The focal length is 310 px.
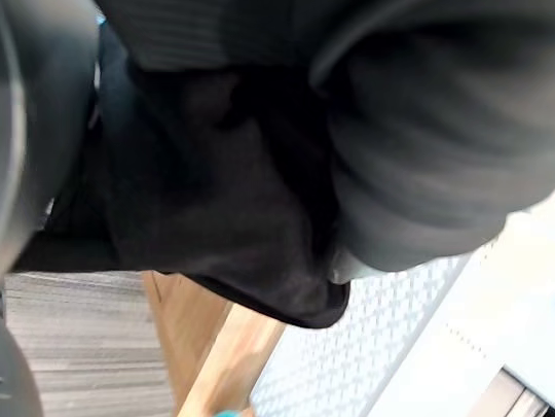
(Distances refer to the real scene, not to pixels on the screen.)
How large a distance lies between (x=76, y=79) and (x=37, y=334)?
2.555ft

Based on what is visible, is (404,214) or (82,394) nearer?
(404,214)

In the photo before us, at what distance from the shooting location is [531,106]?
5.0 cm

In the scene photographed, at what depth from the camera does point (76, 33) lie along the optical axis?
0.360 feet

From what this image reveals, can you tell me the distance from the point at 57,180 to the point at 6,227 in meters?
0.022

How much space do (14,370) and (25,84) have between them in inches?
6.08

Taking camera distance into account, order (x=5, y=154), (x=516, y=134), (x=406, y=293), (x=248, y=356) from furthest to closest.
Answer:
(x=248, y=356)
(x=406, y=293)
(x=5, y=154)
(x=516, y=134)

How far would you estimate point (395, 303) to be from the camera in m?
0.252

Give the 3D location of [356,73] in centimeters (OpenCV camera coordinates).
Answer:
(1.6, -2.7, 6.4)

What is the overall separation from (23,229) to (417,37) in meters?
0.125

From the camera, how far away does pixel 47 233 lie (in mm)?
115

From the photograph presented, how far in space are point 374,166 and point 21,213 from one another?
0.108 m

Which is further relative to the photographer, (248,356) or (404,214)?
(248,356)

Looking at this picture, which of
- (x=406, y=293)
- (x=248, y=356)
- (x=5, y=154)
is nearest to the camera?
(x=5, y=154)

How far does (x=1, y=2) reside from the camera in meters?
0.083

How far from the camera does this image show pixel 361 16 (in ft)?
0.176

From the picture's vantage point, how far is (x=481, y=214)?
0.068 metres

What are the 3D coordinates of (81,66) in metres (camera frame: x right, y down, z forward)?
(-0.066, -0.048, 0.112)

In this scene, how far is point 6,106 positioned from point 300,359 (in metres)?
0.307

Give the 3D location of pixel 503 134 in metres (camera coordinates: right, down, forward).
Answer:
(0.039, -0.013, 0.053)

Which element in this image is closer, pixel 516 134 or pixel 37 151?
pixel 516 134

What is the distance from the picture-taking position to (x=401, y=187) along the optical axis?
66 millimetres

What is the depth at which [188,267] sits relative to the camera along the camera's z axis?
9.0 cm
